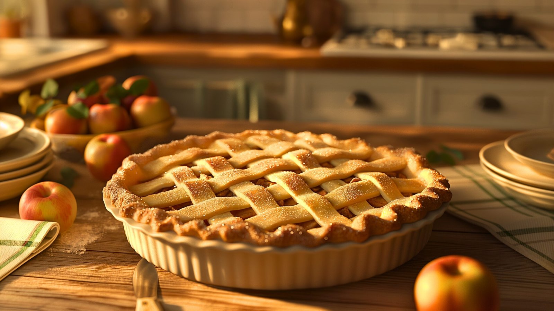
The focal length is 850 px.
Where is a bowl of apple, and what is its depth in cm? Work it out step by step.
Location: (101, 114)
Opposite edges: (23, 113), (171, 113)
Span in the image = 171 - 23 = 148 px
Real span ~ 19.6 cm
Distance from the camera = focal length * real span / span in the image = 850 * 19.6 / 148 = 112.6 cm
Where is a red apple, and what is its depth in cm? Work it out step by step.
Location: (48, 204)
Opposite edges: (21, 198), (76, 210)
Span in the image = sqrt((76 - 21)**2 + (210 - 198)**2) = 56 px
Real span ~ 6.0 cm
Distance from the camera = focal length * real span / span in the image = 850 * 6.0 / 56 = 91.1 cm
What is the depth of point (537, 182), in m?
0.913
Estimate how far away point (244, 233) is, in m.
0.776
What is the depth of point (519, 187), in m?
0.931
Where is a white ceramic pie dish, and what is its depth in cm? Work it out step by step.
Location: (276, 259)
Opposite edges: (143, 256), (422, 248)
Span in the image = sqrt((422 - 143)**2 + (256 - 248)**2) = 279 px
Real span ~ 26.0 cm
Distance from the camera = focal length * real span / span in the image = 850 * 26.0 / 279 = 79.2 cm
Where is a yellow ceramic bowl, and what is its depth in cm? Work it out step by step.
Location: (130, 136)
Opposite edges: (52, 146), (168, 133)
Span in the image = sqrt((168 - 52)**2 + (146 - 133)**2) = 117 px
Real span ~ 15.0 cm
Distance from the camera = focal length * real span / span in the image = 850 * 15.0 / 117 = 109.0 cm
